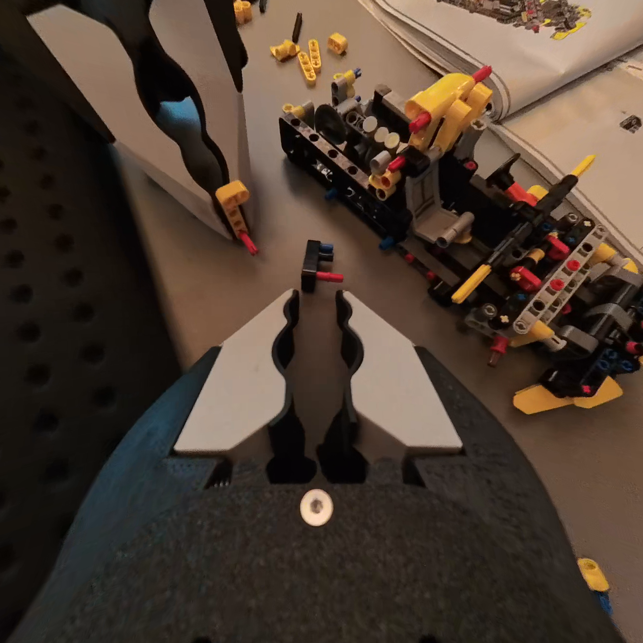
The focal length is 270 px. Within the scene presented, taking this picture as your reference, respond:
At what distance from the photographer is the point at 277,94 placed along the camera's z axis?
0.670 ft

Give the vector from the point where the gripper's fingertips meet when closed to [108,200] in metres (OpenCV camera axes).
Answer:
(-0.123, -0.055, 0.004)

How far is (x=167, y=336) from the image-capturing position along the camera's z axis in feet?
0.473

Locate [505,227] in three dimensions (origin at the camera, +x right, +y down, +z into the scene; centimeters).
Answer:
(9.7, -5.0, 14.2)

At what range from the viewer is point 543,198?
135 mm

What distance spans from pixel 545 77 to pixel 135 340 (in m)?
0.317

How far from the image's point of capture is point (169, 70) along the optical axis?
0.123m

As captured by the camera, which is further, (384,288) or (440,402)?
(384,288)

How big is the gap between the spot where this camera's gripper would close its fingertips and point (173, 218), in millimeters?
106

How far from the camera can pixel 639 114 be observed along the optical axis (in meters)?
0.205

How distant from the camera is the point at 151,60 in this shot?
0.432ft

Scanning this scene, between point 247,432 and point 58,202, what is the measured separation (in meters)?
0.174

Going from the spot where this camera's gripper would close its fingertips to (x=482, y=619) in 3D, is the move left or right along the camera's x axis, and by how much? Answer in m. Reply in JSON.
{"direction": "right", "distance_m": 0.023}

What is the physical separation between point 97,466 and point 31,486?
25 millimetres

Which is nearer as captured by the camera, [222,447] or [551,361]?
[222,447]

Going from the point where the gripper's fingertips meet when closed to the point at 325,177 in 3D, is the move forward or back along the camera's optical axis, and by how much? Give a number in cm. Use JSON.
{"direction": "forward", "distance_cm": 2.0}

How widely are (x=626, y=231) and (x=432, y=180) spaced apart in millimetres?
143

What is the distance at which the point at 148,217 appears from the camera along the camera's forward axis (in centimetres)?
16.9

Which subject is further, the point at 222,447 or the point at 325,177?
the point at 325,177

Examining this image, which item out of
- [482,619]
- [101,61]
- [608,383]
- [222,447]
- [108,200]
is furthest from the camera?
[108,200]

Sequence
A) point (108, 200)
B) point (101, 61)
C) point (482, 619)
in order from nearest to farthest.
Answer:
point (482, 619), point (101, 61), point (108, 200)

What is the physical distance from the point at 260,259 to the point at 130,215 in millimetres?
86

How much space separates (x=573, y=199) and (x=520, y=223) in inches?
3.73

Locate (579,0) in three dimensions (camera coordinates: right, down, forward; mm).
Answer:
(210, -261, 220)

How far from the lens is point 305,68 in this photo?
0.682 ft

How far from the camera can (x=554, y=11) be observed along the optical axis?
0.720 ft

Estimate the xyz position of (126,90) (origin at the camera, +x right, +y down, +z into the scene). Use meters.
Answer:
(-0.082, -0.097, 0.114)
